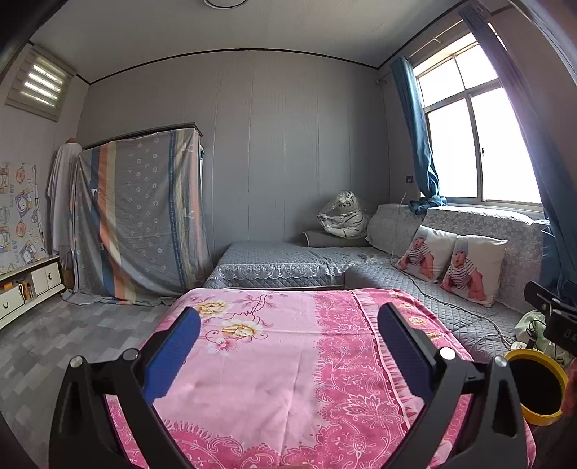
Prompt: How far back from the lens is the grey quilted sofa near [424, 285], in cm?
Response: About 111.3 centimetres.

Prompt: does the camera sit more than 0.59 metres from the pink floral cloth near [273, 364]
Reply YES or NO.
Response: NO.

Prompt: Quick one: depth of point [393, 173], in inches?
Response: The camera is 98.7 inches from point [393, 173].

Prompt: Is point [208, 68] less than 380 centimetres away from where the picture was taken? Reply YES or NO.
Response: YES.

